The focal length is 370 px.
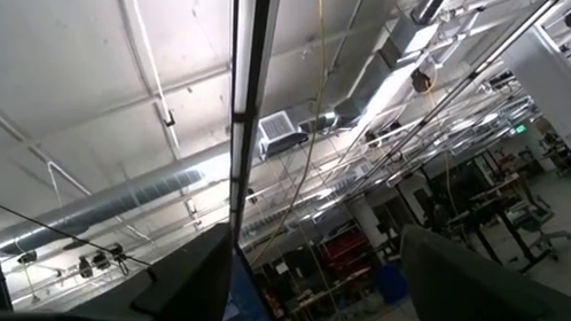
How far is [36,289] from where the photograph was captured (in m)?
4.118

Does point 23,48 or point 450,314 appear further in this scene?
point 23,48

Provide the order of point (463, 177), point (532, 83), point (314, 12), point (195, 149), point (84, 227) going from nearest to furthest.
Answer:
point (314, 12), point (84, 227), point (195, 149), point (532, 83), point (463, 177)

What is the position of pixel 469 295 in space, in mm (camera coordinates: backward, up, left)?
(-71, -26, -36)

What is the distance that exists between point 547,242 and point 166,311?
5.270 metres

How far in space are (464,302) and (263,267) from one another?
5407mm

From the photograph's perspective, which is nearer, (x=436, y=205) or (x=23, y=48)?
(x=23, y=48)

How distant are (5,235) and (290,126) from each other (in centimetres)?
288.0

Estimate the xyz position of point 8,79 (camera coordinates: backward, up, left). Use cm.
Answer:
(-224.9, 49.0, 168.2)

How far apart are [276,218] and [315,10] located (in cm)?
338.2

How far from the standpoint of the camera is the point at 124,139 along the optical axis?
3.247m

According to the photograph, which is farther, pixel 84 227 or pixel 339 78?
pixel 339 78

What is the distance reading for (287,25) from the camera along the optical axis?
9.839 ft

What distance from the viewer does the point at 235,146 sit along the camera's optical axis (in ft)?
8.932

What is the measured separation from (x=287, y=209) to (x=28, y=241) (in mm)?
3283

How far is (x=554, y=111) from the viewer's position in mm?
4433

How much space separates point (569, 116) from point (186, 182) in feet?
14.360

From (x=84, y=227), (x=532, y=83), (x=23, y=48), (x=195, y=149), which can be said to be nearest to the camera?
(x=23, y=48)

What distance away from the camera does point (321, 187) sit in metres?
5.712

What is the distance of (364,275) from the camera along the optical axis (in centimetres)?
525.8

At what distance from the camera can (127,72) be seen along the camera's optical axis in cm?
262.7

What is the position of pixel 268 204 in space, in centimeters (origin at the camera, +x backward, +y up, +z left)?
(-570.9, -68.2, 25.4)

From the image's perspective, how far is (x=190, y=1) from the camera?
2.358m
